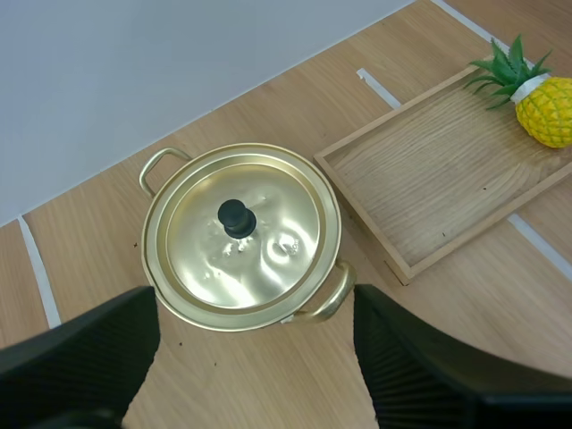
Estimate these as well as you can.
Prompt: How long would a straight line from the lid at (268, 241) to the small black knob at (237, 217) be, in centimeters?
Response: 3.5 centimeters

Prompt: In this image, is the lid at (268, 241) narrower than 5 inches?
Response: no

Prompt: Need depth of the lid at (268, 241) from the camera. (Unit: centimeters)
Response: 28.4 centimeters

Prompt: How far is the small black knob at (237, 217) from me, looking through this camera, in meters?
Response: 0.267 meters

